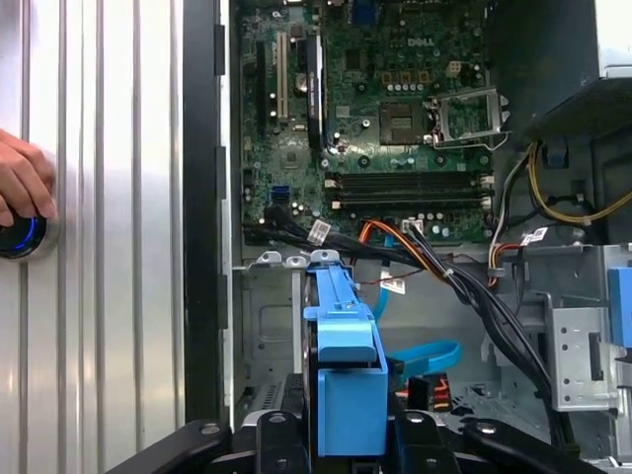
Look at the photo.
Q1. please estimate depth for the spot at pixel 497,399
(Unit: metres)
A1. 0.370 metres.

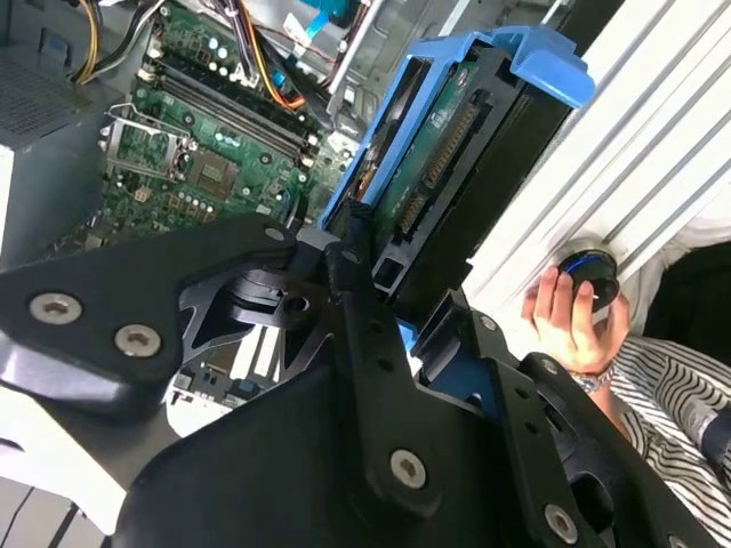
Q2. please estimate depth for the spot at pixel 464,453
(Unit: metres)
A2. 0.078 metres.

